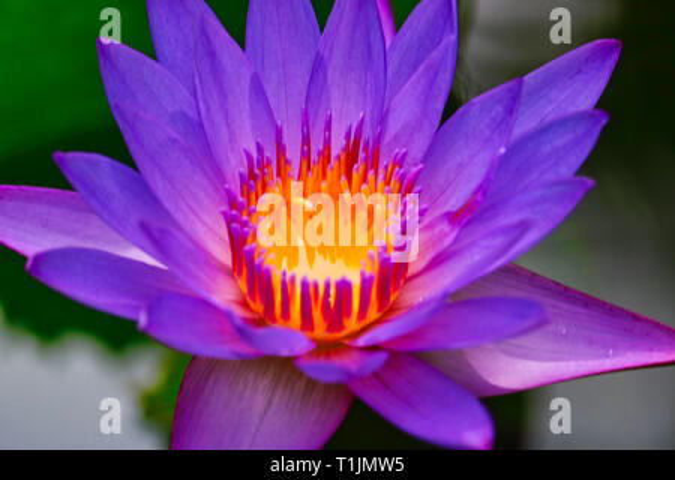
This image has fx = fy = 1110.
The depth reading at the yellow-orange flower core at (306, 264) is 19.1 cm.
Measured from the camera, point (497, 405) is 19.8 cm away.
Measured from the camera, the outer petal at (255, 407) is 17.4 cm away.
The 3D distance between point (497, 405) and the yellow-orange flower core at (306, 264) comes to 4.3 cm.
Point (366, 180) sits 19.5 cm from the camera.
